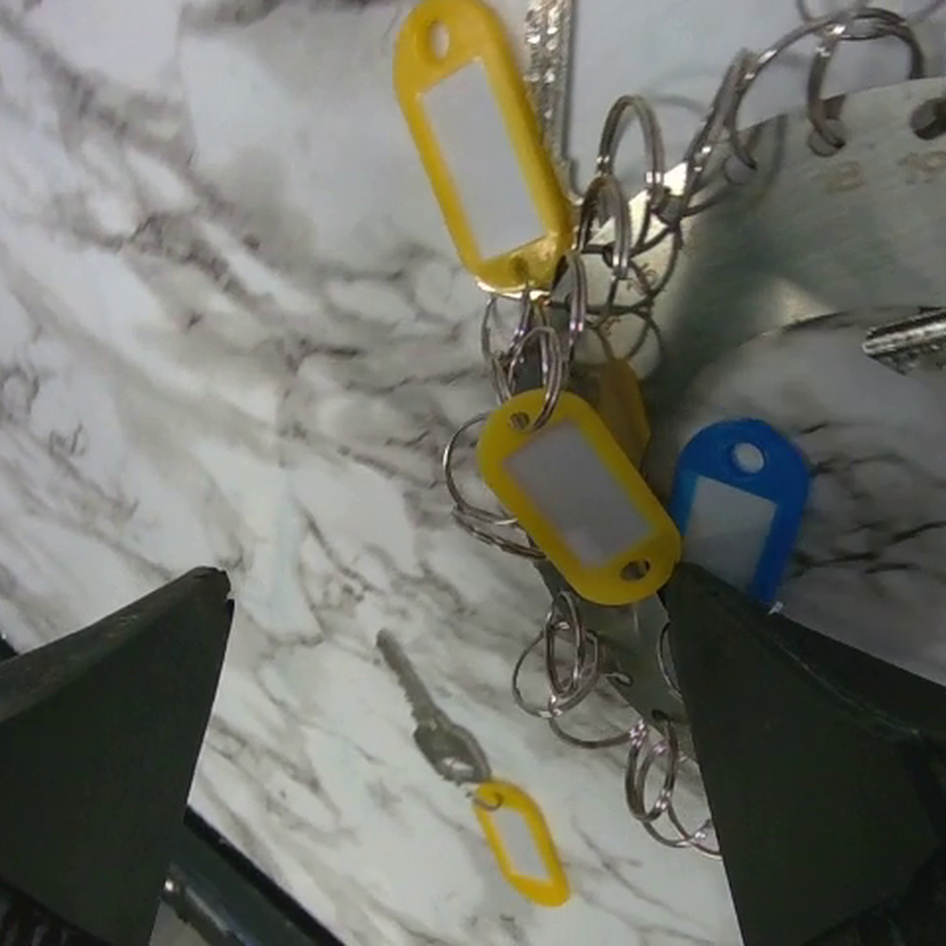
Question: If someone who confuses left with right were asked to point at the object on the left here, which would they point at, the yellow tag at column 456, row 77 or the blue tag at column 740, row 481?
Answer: The blue tag

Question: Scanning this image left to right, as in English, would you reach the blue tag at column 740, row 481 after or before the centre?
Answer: After

